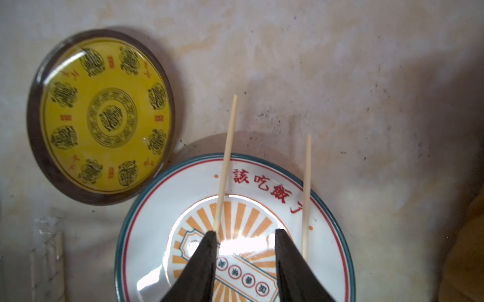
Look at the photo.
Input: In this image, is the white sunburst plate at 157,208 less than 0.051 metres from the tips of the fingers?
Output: no
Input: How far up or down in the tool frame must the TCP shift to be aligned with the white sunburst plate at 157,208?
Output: 0.033 metres down
